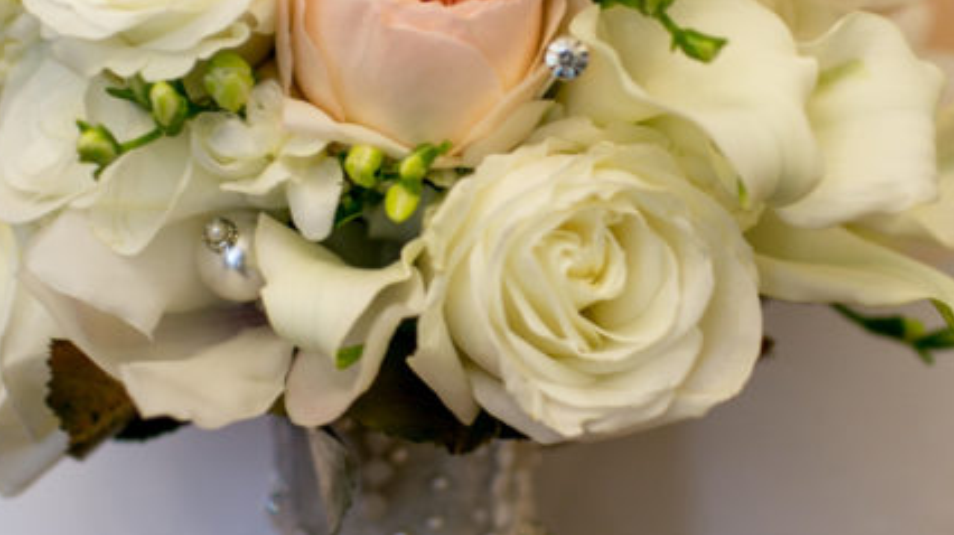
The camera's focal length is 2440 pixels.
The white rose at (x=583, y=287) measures 2.5 in across.
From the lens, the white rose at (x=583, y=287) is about 18.5 in away.
